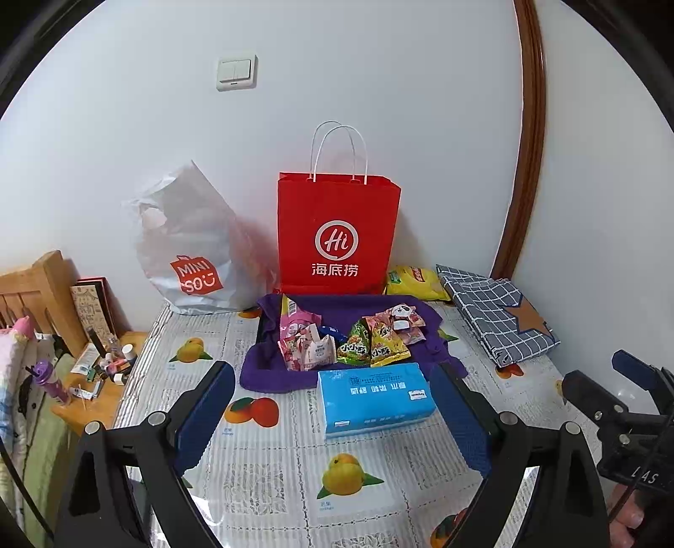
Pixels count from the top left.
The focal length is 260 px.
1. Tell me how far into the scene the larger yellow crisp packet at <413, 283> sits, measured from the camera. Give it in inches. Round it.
Roughly 24 inches.
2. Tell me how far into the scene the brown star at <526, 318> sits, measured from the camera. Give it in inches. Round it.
Roughly 21 inches.
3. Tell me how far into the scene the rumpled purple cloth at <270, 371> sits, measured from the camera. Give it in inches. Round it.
Roughly 14 inches.
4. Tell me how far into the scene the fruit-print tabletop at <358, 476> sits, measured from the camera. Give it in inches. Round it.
Roughly 11 inches.
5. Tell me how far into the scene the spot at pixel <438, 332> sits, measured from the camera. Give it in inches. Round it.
Roughly 18 inches.
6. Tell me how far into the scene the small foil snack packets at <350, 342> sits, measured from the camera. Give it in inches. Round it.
Roughly 17 inches.
